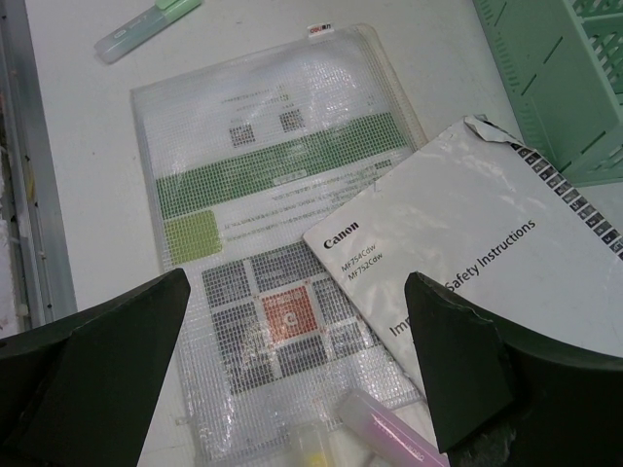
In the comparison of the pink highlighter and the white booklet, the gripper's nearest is the pink highlighter.
